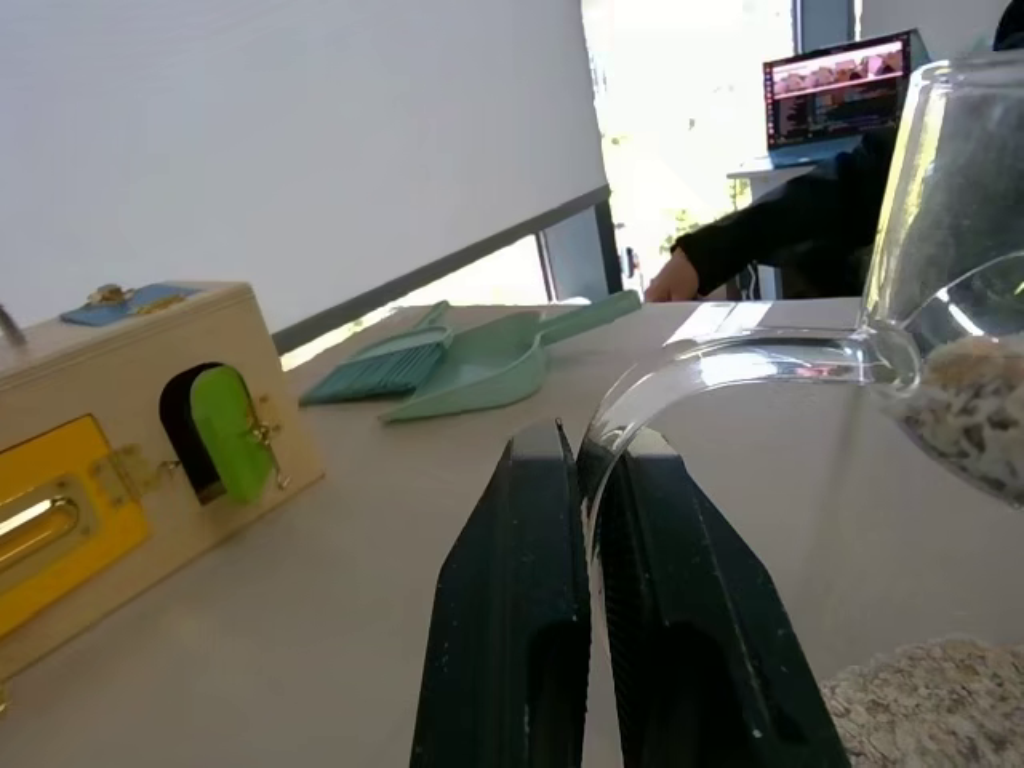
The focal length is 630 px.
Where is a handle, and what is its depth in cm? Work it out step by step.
Pixel: (556, 328)
Endpoints: (542, 333), (638, 299)
Span in pixels = sqrt((638 - 542)**2 + (333 - 299)**2) = 102 px
True span ~ 7.6 cm
Distance from the camera = focal length * true span / span in pixels = 630 * 7.6 / 102 = 46.9 cm
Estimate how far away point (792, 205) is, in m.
0.871
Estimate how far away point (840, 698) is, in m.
0.178
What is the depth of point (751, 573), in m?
0.066
